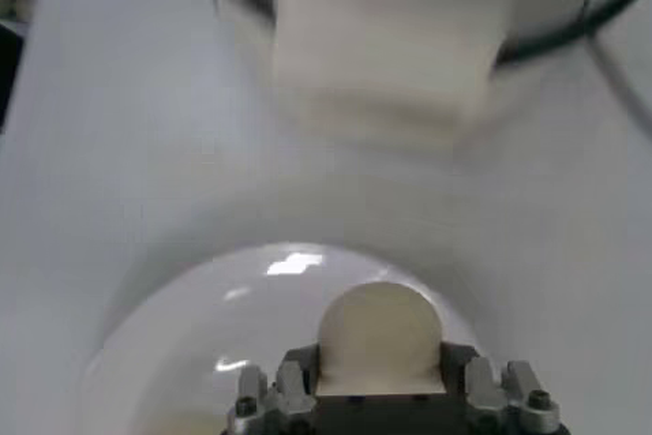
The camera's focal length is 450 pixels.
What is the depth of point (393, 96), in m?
0.18
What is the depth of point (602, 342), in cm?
38.1
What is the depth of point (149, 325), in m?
0.33
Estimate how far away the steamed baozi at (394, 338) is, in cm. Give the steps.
Actual span ≈ 6.4 cm
Edge pixels: (318, 338), (442, 338)
Apparent span = 442 − 318 = 124 px
Depth = focal length × actual span ÷ apparent span = 450 × 6.4 ÷ 124 = 23.2 cm
